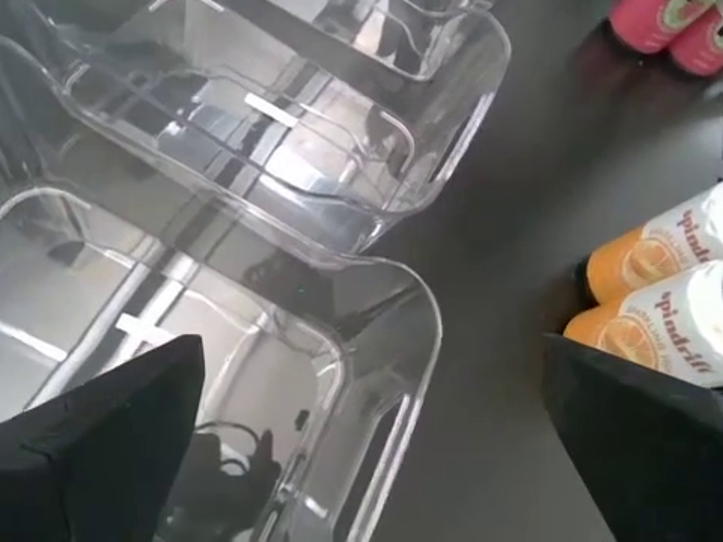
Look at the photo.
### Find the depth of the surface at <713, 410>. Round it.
7 centimeters.

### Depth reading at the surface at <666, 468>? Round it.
7 centimeters.

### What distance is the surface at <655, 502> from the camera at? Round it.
7 centimeters.

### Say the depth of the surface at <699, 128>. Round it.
50 centimeters.

